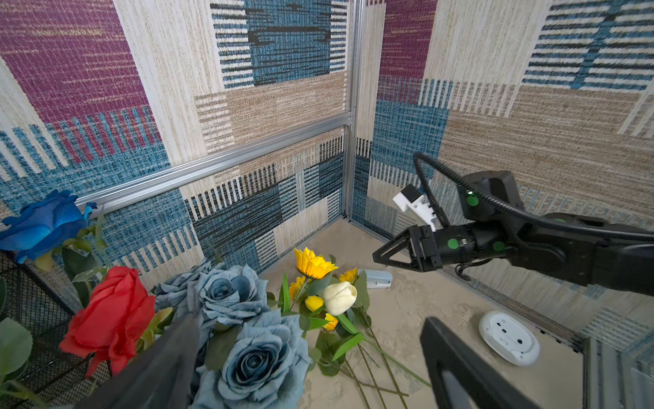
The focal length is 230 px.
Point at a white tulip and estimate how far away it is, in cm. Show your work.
Pixel: (339, 294)
Opposite edges: (324, 304), (356, 290)
Size in pixels = √((356 − 324)² + (304 − 290)²) = 35 px
Real size ≈ 4.5 cm
Distance from the camera = focal length × real size ÷ size in pixels = 230 × 4.5 ÷ 35 = 29.6 cm
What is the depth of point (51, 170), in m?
0.34
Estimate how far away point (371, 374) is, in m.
0.49
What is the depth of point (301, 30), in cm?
54.7
